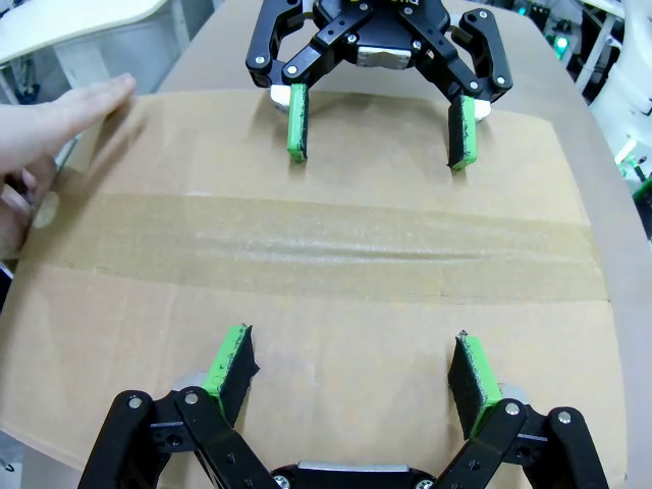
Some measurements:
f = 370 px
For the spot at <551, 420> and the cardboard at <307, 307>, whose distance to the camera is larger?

the cardboard at <307, 307>

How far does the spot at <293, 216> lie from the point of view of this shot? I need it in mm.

about 195 millimetres

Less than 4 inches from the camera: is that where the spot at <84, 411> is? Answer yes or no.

no

